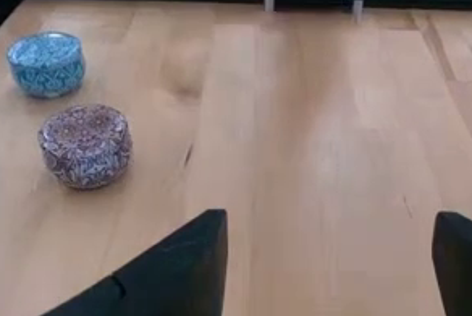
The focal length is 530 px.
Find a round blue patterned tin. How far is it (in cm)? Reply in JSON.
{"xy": [47, 60], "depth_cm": 44.9}
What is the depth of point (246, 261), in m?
0.338
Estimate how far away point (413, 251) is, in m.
0.352
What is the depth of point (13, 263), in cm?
32.9
